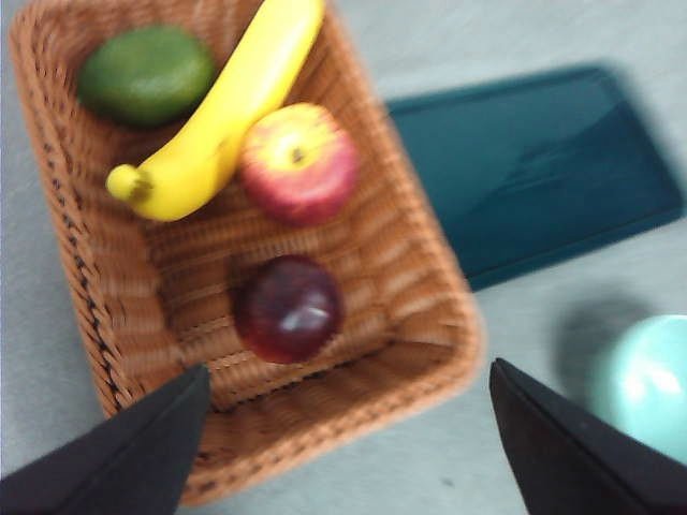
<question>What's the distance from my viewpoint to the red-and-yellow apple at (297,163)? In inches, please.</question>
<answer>The red-and-yellow apple at (297,163) appears at a camera distance of 10.8 inches.</answer>
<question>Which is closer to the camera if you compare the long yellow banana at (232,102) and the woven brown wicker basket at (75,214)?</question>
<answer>Out of the long yellow banana at (232,102) and the woven brown wicker basket at (75,214), closest to the camera is the woven brown wicker basket.</answer>
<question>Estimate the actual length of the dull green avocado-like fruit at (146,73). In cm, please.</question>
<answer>Along its longest axis, the dull green avocado-like fruit at (146,73) measures 8.1 centimetres.</answer>
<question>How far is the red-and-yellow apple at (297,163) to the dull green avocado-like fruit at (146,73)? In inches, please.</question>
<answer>As the crow flies, the red-and-yellow apple at (297,163) to the dull green avocado-like fruit at (146,73) is 4.2 inches.</answer>
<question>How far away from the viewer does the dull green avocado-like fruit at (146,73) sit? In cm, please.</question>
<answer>From the lens, the dull green avocado-like fruit at (146,73) is about 28.7 centimetres away.</answer>
